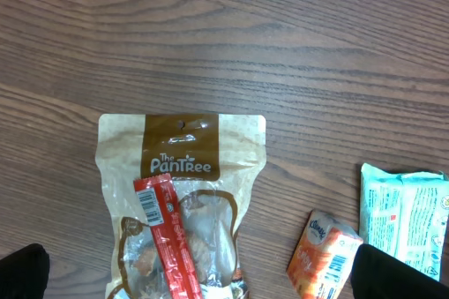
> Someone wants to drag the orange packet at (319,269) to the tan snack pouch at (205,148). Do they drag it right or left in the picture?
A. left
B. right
A.
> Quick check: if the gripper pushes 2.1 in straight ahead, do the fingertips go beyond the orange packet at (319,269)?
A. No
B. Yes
A.
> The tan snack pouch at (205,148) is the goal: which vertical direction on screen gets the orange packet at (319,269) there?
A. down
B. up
B.
